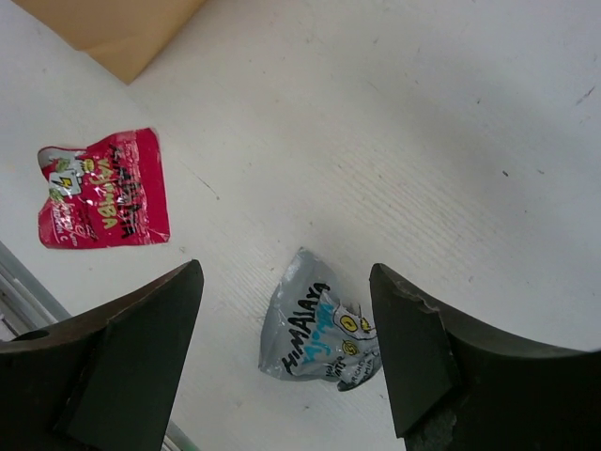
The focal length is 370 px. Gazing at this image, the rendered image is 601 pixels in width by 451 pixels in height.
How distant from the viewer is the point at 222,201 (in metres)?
0.276

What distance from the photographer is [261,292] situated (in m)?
0.271

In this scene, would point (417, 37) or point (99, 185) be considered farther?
point (99, 185)

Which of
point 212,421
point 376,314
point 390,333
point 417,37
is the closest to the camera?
point 390,333

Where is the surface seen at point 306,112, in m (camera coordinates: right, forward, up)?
(0.004, 0.265, 0.086)

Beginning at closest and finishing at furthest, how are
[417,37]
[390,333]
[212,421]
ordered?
[390,333] → [417,37] → [212,421]

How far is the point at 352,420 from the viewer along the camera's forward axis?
26.1 cm

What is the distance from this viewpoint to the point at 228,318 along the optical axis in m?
0.276

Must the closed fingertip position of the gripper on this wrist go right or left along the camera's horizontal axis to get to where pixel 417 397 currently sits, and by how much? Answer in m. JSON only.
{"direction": "right", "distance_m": 0.035}

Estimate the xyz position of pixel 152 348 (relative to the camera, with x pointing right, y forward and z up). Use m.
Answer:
(-0.041, 0.101, -0.032)

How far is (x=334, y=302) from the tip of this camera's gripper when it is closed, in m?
0.099

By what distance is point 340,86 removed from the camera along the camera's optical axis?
0.261m

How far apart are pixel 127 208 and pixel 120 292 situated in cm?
6.8

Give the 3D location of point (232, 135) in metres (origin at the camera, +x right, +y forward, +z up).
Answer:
(-0.051, 0.274, 0.071)

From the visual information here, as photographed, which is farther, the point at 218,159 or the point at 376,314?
the point at 218,159

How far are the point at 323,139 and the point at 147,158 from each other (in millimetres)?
136

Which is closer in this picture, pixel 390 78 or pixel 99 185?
pixel 390 78

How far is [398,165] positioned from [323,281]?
0.095m

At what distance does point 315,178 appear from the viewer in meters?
0.264

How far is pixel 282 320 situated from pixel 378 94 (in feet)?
0.570

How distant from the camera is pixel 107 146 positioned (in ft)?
0.929

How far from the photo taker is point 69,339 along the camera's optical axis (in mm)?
72

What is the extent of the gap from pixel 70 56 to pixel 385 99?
0.832ft

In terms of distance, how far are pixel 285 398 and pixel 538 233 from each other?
0.686 feet

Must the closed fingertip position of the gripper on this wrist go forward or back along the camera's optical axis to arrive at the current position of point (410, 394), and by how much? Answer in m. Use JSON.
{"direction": "back", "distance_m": 0.053}

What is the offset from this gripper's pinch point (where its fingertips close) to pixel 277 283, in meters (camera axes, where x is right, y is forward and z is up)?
(-0.011, 0.120, -0.022)

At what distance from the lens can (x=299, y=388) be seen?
10.52 inches
